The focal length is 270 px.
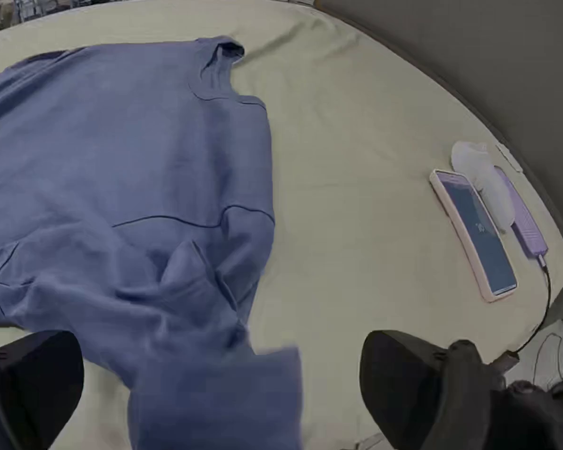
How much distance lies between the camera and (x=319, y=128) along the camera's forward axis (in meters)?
0.295

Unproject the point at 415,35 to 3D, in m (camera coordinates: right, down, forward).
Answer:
(0.432, -0.535, 0.613)

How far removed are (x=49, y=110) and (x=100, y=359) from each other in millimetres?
292

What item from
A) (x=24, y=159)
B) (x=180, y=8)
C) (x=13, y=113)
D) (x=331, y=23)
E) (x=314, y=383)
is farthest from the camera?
(x=331, y=23)

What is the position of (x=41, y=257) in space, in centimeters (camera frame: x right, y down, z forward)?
(-15.5, 2.5, 12.6)

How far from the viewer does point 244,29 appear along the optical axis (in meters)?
0.507

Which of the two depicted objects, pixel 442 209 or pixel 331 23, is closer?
pixel 442 209

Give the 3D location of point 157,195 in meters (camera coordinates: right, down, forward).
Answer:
(-0.092, -0.022, 0.184)

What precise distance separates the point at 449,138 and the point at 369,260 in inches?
12.72

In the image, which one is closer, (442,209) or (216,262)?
(216,262)

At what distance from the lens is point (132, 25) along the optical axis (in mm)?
471

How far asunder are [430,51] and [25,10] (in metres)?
3.938

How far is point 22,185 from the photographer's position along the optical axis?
15.3cm

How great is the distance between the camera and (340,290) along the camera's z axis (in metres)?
0.181

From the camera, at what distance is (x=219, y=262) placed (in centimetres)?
16.3

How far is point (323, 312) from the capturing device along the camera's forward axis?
169 mm

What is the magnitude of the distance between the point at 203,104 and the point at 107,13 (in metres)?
0.831

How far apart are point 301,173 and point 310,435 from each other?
0.201m

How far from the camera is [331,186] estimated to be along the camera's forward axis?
0.786 feet

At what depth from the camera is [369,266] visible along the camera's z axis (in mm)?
199

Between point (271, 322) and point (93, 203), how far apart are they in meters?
0.154

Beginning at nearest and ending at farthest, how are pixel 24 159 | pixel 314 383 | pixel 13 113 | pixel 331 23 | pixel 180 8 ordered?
pixel 314 383, pixel 24 159, pixel 13 113, pixel 180 8, pixel 331 23

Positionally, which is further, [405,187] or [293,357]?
[405,187]
